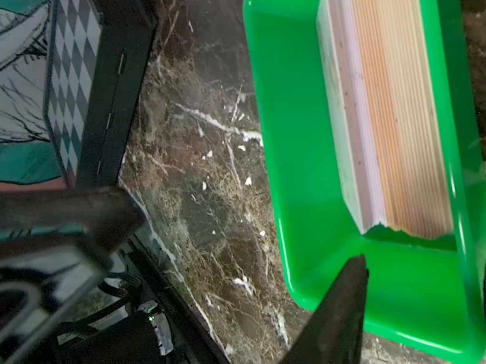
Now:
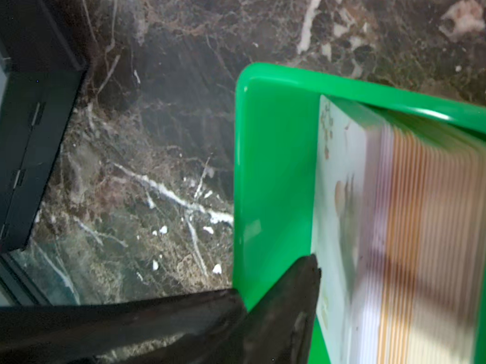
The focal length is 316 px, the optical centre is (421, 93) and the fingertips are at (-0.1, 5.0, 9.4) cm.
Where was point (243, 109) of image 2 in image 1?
[249, 20]
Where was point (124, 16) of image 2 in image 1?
out of view
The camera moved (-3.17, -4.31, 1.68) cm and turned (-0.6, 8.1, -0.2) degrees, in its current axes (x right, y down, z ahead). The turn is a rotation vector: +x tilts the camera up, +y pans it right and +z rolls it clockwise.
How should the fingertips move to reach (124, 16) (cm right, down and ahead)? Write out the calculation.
In image 1: out of view, so can't triangulate
Depth ≈ 20.6 cm
Right of the camera ≈ -19.5 cm
Down from the camera ≈ -4.8 cm
From the fingertips = (right, down, depth) - fingertips = (-19.5, -4.8, 20.6) - (-0.1, 5.0, 9.4) = (-19.4, -9.8, 11.2) cm
Between the fingers? no
